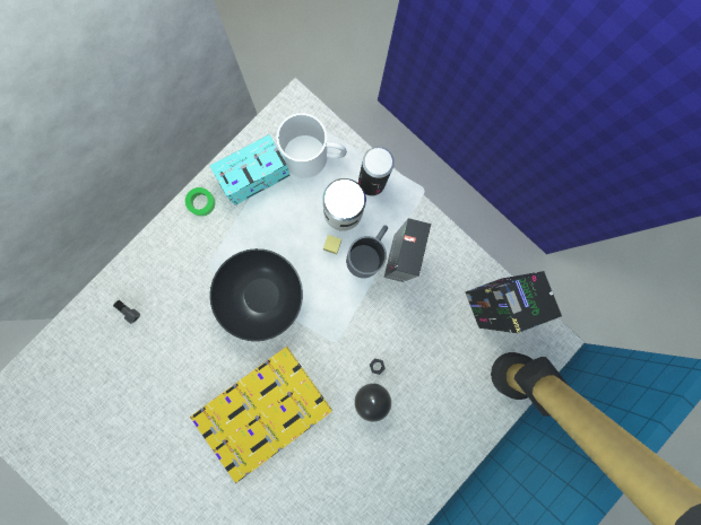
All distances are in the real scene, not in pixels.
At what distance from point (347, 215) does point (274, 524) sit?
0.570m

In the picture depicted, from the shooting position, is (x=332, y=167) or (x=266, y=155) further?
(x=332, y=167)

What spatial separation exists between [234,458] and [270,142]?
565 millimetres

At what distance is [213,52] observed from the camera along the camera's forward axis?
42.67 inches

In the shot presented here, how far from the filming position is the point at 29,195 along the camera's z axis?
94.7 centimetres

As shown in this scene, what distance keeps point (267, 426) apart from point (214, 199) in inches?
16.94

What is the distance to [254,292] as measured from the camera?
0.873 metres

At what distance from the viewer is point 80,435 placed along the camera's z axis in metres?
0.840

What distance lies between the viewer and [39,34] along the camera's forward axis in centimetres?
70.4

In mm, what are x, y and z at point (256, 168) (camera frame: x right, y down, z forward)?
(-167, -166, 825)

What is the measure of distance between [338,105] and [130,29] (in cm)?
85.8

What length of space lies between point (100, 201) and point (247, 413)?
0.695 meters

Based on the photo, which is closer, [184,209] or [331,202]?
[331,202]

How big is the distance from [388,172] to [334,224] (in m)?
0.140

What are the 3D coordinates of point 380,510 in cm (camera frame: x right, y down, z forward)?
(5.4, 45.2, 84.9)

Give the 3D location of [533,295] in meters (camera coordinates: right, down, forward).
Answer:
(0.276, 0.049, 0.711)

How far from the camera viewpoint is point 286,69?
1616mm

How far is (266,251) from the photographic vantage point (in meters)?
0.821

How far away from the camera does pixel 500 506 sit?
753mm

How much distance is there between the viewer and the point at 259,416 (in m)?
0.835

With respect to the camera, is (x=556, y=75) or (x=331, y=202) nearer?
(x=331, y=202)
